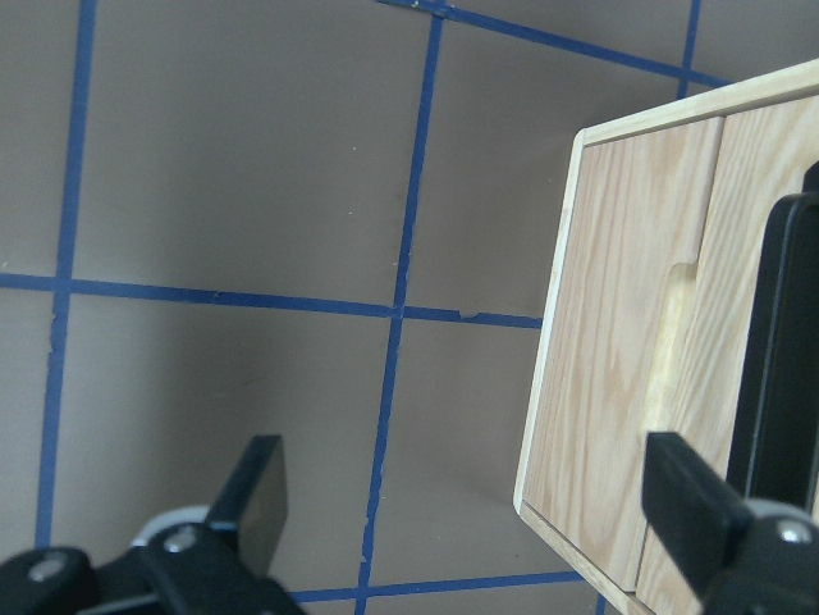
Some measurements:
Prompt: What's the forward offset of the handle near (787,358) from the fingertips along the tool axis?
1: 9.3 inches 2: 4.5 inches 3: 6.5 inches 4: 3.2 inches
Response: 2

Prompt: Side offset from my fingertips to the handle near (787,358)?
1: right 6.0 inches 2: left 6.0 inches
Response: 1

